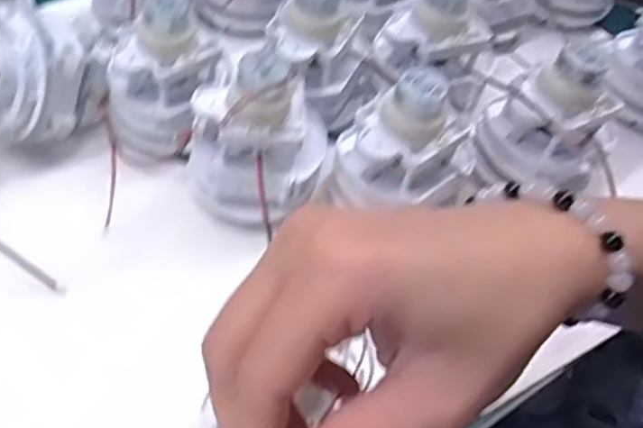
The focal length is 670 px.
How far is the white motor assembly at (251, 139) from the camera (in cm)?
34.6
